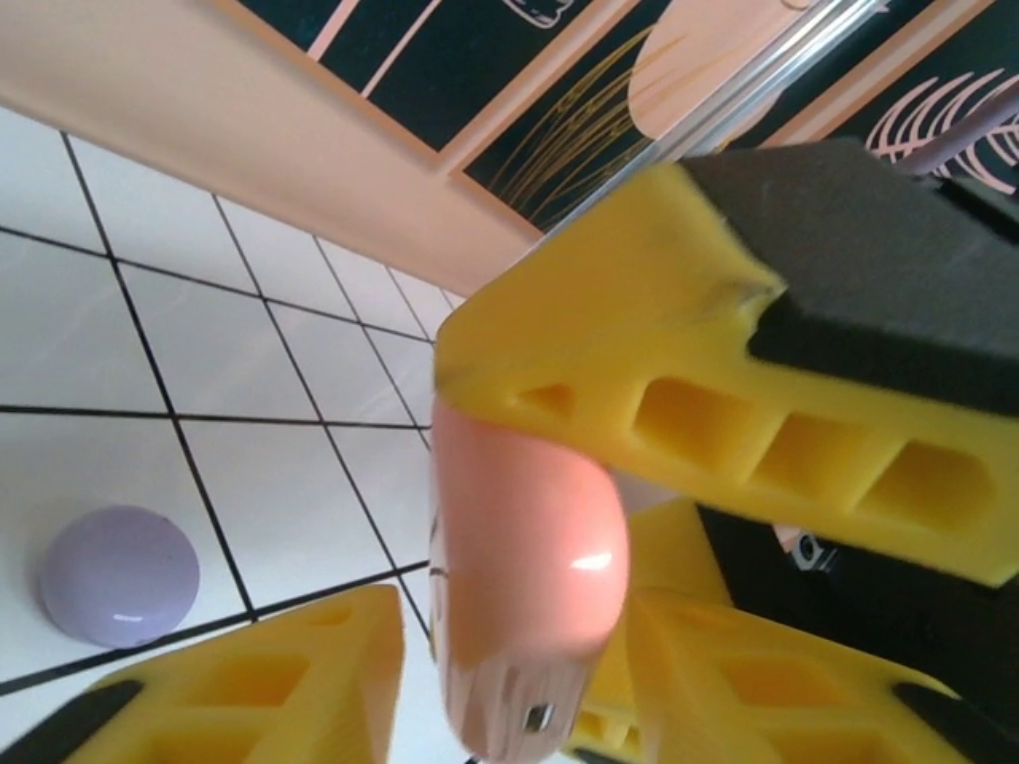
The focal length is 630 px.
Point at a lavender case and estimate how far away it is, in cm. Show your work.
Pixel: (120, 575)
Opposite edges: (86, 514), (150, 642)
Size in pixels = sqrt((150 - 86)^2 + (642 - 514)^2) = 143 px
True size ≈ 4.8 cm
Depth = focal length * true size / size in pixels = 630 * 4.8 / 143 = 21.1 cm
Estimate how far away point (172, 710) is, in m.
0.061
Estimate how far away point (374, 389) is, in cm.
45.5
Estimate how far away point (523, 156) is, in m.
0.650
